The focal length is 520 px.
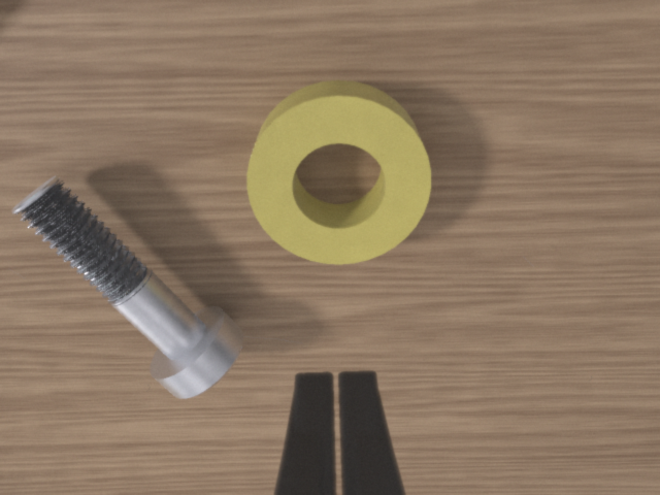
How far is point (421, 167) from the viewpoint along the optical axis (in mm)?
175

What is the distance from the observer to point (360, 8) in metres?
0.167

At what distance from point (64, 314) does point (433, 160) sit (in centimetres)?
17.2

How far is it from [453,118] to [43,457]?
0.902ft

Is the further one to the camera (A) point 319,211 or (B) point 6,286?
(B) point 6,286

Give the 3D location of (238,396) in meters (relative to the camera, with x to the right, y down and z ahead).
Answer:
(-0.045, 0.074, 0.260)

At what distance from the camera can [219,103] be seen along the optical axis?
0.600ft

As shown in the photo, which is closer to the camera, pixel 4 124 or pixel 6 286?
pixel 4 124

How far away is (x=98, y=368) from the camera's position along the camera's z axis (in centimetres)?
25.1

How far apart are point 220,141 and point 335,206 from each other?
0.049 meters

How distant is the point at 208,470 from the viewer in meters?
0.292

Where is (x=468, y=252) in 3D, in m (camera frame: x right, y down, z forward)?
(0.057, 0.002, 0.215)

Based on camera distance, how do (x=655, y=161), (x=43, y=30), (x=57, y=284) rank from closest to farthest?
1. (x=43, y=30)
2. (x=655, y=161)
3. (x=57, y=284)

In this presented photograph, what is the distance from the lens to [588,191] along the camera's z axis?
0.200m

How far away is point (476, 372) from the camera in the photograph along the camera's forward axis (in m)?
0.251

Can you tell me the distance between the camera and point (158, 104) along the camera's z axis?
0.183 m

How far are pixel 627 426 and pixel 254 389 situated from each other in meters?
0.193
